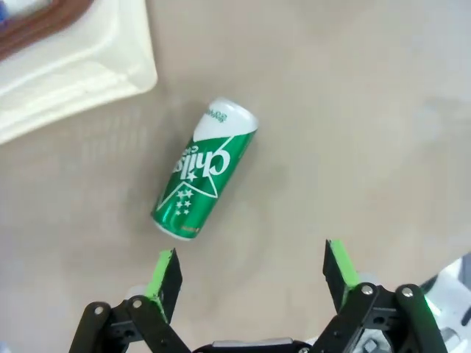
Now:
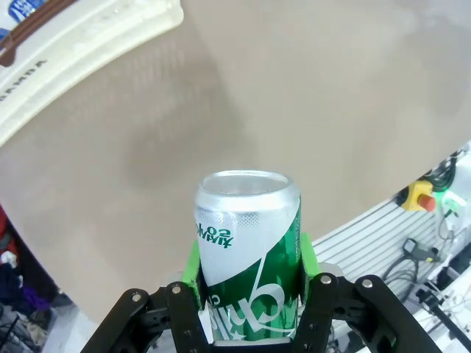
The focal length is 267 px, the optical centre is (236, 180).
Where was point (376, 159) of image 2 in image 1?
hidden
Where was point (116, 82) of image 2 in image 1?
[63, 146]
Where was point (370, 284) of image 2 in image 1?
on the gripper
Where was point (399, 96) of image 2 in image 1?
[398, 216]
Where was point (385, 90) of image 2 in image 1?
[385, 208]
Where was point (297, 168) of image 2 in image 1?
[258, 286]
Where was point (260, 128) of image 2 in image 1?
[223, 239]
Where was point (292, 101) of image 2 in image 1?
[269, 213]
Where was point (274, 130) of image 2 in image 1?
[239, 243]
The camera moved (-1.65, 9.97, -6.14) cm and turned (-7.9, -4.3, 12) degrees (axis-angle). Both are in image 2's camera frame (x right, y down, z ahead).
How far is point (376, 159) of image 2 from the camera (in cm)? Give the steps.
In image 1: hidden, so can't triangulate
Depth by eye ≈ 41.9 cm
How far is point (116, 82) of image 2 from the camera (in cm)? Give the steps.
In image 1: (63, 146)
Lens distortion: too large to triangulate
Depth by eye ≈ 32.2 cm
